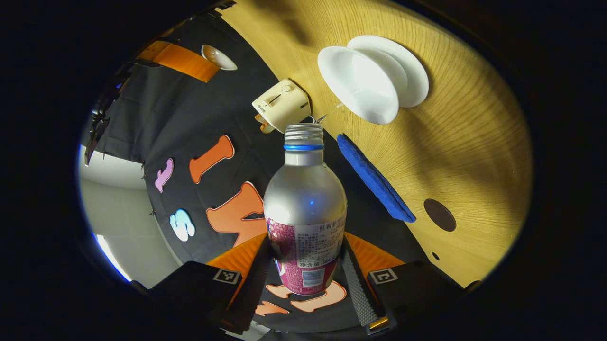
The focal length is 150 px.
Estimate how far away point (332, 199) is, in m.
0.090
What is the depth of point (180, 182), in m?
0.639
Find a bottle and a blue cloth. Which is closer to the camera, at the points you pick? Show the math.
Bottle: pixel (304, 197), depth ≈ 8.7 cm
Blue cloth: pixel (370, 174), depth ≈ 38.9 cm
Comparison: 8.7 < 38.9
Answer: bottle
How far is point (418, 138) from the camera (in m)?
0.152
